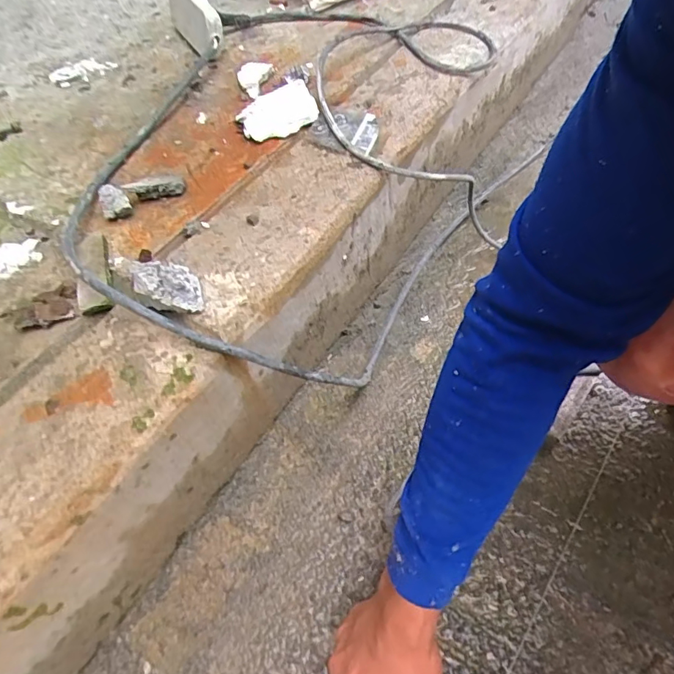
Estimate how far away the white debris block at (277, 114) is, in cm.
56.9
